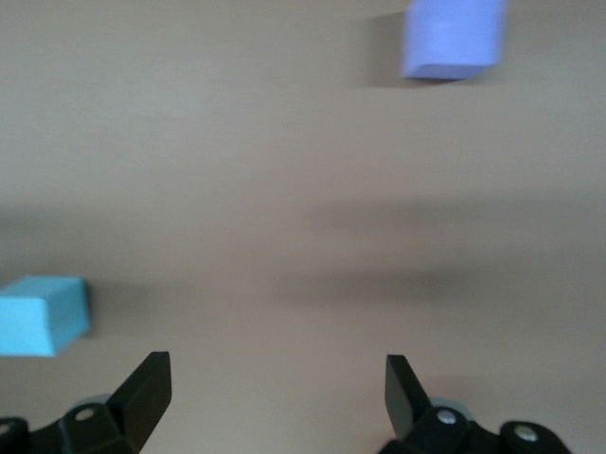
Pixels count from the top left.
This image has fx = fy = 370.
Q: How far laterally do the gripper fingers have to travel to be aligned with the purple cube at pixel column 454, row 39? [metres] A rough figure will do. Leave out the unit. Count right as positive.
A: 0.13
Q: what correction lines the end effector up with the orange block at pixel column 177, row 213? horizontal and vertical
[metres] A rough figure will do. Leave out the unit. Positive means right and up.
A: not in this picture
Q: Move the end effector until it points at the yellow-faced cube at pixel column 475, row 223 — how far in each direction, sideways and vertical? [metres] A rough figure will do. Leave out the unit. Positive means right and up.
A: not in view
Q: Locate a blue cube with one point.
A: column 43, row 315
